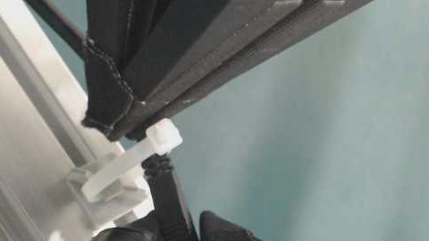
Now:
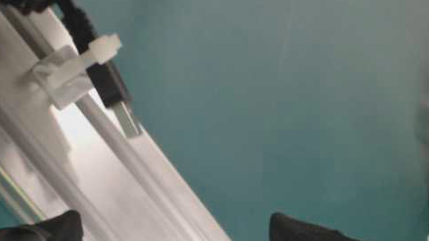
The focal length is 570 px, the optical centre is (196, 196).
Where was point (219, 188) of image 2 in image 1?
out of view
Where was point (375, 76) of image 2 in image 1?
out of view
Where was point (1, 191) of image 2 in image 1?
out of view
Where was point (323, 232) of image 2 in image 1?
on the gripper
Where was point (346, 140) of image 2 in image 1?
out of view
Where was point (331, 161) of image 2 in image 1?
out of view
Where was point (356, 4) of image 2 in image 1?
out of view
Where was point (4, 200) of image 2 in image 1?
out of view
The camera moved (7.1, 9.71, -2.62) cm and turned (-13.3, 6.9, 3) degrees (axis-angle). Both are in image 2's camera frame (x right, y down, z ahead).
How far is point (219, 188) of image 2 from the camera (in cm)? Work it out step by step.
Same point in image 1: out of view, so can't triangulate
Estimated depth ≈ 29.2 cm
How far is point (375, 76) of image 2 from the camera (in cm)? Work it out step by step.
Same point in image 1: out of view, so can't triangulate
Estimated depth ≈ 36.4 cm
